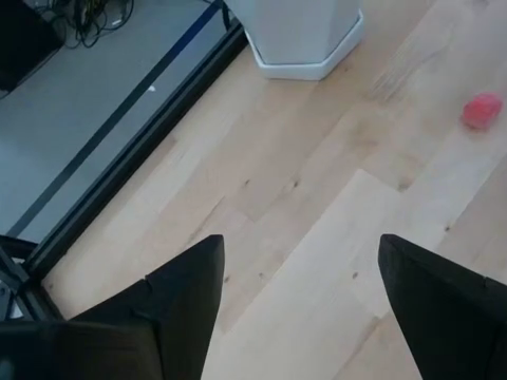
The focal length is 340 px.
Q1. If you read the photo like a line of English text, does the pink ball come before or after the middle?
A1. After.

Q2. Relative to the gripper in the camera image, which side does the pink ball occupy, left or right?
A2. Right.

